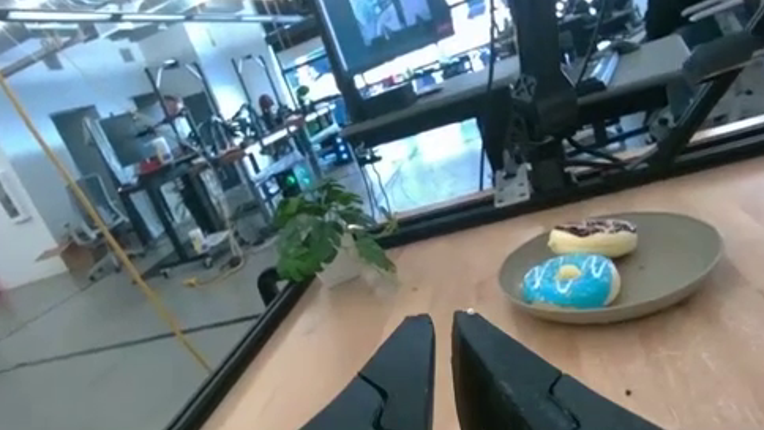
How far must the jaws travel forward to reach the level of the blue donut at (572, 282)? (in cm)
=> 30 centimetres
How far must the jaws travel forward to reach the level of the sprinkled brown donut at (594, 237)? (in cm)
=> 36 centimetres
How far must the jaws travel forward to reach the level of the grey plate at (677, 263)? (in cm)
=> 32 centimetres
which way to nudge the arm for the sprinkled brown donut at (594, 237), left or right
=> right
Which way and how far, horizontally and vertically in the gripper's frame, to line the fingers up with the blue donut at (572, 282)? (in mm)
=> right 146 millimetres, down 132 millimetres
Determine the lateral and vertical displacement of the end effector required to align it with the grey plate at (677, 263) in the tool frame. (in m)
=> right 0.24 metres, down 0.12 metres
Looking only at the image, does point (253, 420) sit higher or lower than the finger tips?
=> lower
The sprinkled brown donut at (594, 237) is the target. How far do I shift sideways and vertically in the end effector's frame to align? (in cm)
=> right 18 centimetres, down 11 centimetres
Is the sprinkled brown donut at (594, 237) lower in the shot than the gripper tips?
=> no
